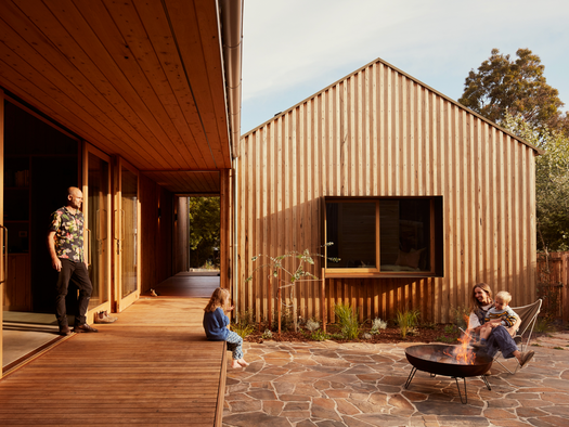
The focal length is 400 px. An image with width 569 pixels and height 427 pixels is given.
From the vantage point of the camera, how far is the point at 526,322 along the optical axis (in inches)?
173

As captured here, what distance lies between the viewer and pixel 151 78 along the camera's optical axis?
2854 mm

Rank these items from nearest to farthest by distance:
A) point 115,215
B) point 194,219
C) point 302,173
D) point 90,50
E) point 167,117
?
point 90,50 → point 167,117 → point 115,215 → point 302,173 → point 194,219

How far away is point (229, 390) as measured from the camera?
383 centimetres

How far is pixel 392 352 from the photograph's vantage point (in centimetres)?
529

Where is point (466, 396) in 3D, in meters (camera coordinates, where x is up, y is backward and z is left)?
(-1.62, -3.58, -1.62)

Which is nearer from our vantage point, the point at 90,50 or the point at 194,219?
the point at 90,50

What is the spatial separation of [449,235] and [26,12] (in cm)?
640

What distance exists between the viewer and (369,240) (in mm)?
6623

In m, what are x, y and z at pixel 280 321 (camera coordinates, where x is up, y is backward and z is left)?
(-1.60, -5.93, 0.06)

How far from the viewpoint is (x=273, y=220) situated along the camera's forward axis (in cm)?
659

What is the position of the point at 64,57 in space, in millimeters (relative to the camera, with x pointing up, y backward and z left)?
(996, -2553, 1409)

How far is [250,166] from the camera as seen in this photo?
6.59 metres

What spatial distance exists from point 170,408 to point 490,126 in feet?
21.6

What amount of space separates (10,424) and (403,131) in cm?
630

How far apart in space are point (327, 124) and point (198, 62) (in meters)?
4.35

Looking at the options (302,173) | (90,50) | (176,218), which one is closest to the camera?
(90,50)

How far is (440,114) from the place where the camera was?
6815mm

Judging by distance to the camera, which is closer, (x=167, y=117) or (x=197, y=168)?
(x=167, y=117)

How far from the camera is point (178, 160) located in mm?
6133

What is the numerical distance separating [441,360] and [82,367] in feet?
10.5

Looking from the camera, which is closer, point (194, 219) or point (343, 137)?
point (343, 137)

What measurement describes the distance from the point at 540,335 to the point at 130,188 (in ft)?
22.8
